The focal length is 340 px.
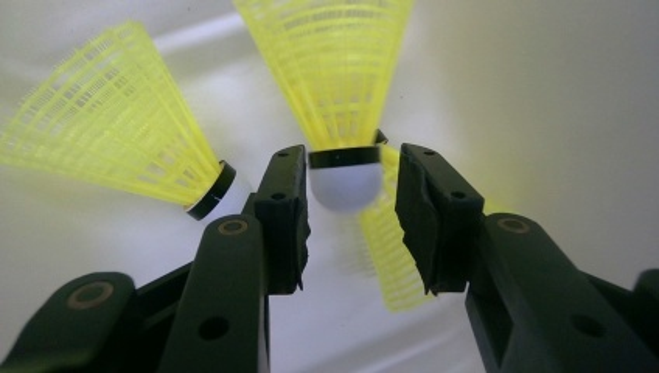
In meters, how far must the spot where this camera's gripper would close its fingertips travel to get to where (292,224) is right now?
0.03

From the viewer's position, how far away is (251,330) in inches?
2.01

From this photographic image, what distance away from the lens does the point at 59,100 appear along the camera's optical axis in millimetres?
98

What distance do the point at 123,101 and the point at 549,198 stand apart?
207 mm

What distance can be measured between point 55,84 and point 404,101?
5.42 inches

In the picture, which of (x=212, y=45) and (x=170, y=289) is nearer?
(x=170, y=289)

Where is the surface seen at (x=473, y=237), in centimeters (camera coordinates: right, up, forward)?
(3.5, -1.2, 8.1)

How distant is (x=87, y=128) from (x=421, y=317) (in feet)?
0.56

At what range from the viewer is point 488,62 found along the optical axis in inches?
6.86

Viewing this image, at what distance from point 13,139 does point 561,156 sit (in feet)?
0.78

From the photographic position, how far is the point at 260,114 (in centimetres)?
15.8

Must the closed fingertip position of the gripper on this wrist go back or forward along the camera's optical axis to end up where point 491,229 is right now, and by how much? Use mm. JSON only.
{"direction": "back", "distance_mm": 34}

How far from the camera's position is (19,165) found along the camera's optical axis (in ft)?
0.35

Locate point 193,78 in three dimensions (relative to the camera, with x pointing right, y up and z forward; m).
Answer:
(-0.061, 0.049, 0.152)

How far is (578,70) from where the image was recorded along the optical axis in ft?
0.60

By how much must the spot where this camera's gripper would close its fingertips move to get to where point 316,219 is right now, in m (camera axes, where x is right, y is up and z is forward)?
(-0.011, -0.021, 0.058)

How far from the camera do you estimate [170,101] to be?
11.9 cm

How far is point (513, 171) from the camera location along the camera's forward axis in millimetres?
182

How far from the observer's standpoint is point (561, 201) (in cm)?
18.8

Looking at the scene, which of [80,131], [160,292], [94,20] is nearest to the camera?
[160,292]

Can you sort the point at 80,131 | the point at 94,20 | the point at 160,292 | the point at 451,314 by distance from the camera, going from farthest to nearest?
the point at 451,314 > the point at 94,20 > the point at 80,131 > the point at 160,292

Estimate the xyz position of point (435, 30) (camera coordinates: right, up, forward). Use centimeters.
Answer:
(5.3, 7.9, 16.9)

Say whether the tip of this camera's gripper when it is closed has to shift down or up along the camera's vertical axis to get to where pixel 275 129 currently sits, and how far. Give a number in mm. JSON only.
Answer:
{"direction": "up", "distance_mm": 22}

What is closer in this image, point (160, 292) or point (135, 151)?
point (160, 292)

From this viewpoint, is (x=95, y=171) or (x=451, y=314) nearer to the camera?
(x=95, y=171)

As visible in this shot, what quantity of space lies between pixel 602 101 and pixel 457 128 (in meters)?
0.09

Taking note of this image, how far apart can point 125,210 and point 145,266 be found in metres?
0.03
